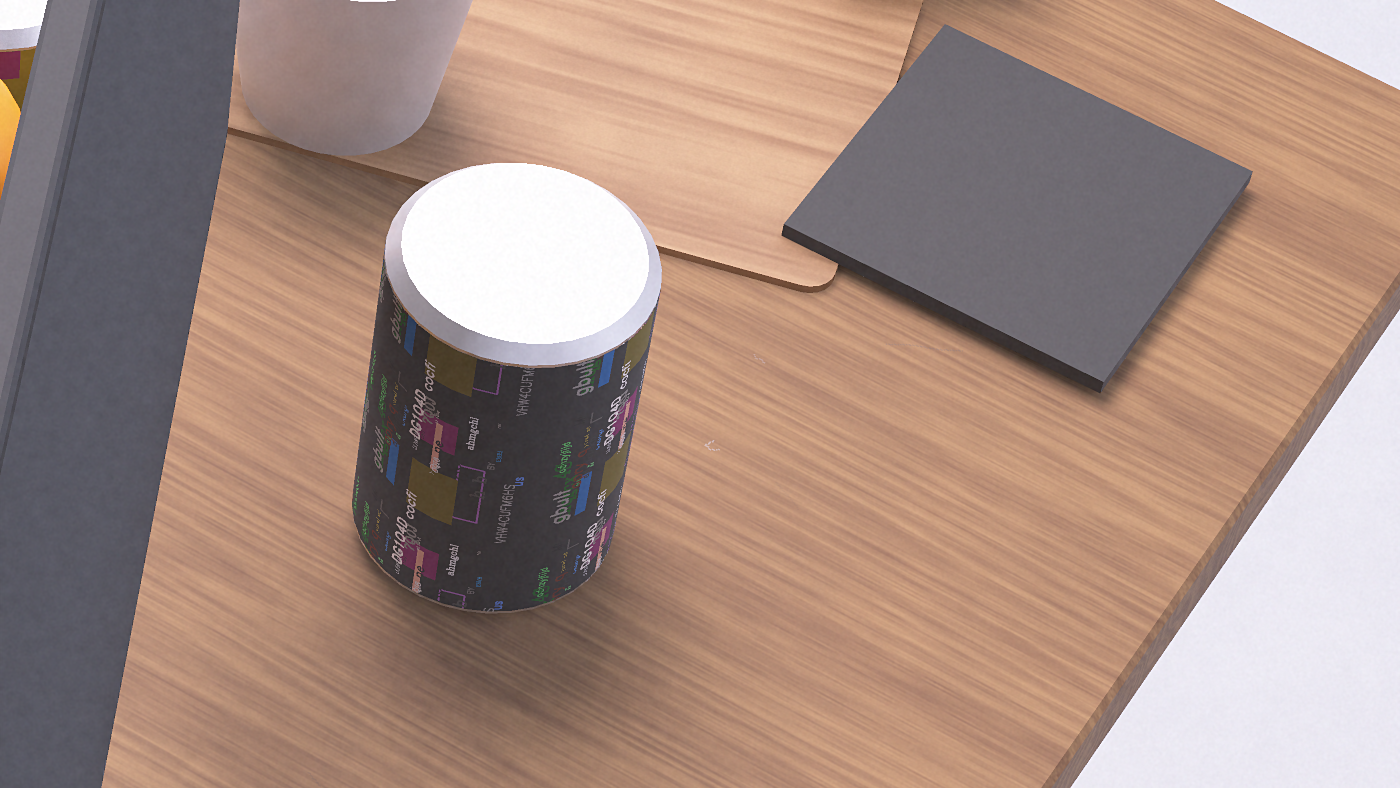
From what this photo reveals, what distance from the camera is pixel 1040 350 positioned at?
4.706 ft

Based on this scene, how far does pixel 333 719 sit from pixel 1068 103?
33.7 cm

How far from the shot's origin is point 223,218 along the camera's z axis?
4.709 ft

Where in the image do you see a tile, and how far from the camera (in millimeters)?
(1019,207), 1473 millimeters

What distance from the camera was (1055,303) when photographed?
1.448 m

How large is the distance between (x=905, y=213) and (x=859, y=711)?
0.188m

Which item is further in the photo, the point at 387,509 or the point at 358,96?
the point at 358,96

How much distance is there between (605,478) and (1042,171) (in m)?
0.227

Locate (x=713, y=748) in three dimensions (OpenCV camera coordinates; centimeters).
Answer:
(0.4, 9.7, 132.7)

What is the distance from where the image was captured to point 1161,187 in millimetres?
1488

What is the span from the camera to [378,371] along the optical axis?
130.7cm

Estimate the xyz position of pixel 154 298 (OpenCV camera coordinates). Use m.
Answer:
(-0.120, -0.021, 1.071)

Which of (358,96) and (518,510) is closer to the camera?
(518,510)

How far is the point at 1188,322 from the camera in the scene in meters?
1.462

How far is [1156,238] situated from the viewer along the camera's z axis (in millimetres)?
1472

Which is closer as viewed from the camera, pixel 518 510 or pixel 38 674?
pixel 38 674

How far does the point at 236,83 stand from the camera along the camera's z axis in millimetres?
1470

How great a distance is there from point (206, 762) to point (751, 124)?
0.300 meters
